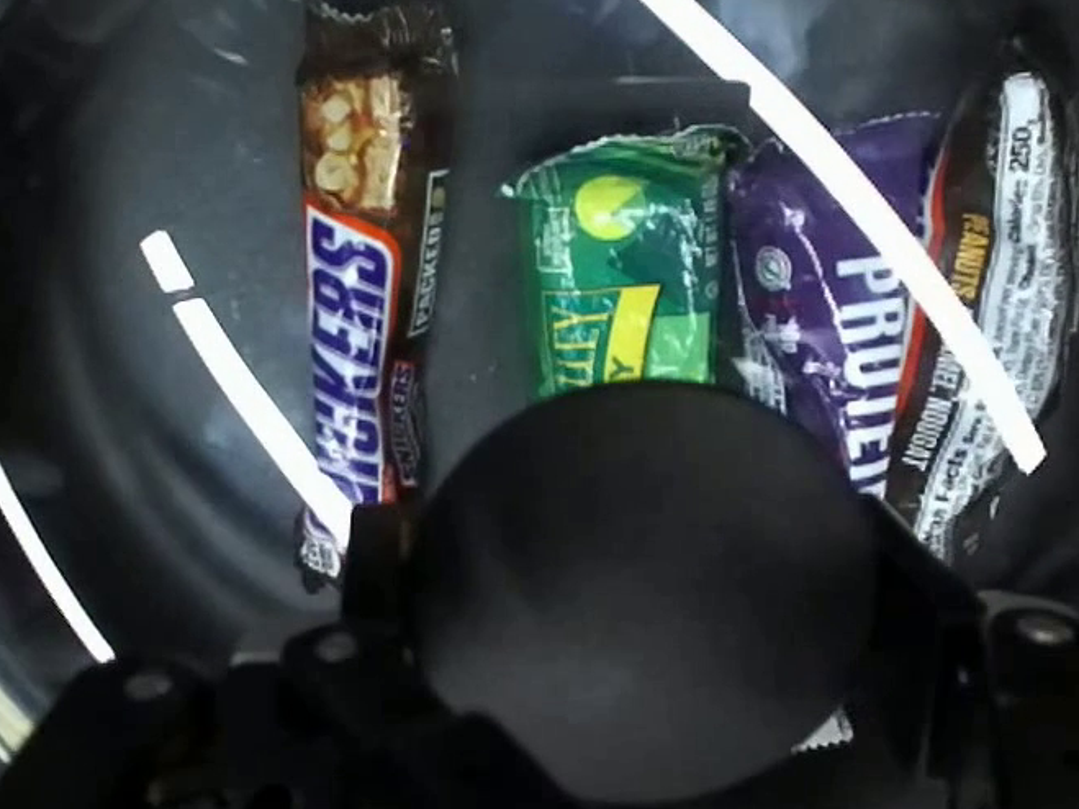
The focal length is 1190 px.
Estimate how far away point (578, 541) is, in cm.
14.1
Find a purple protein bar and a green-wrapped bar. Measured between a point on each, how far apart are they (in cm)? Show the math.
Purple protein bar: pixel (821, 326), depth ≈ 24.5 cm
Green-wrapped bar: pixel (623, 261), depth ≈ 24.7 cm
Gap in the image plane ≈ 4.2 cm
Depth gap = 24.7 − 24.5 = 0.2 cm
Total distance = √(gap in the image plane² + depth gap²) = √(4.2² + 0.2²) = 4.2 cm
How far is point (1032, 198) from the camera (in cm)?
23.3
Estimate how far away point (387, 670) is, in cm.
11.5
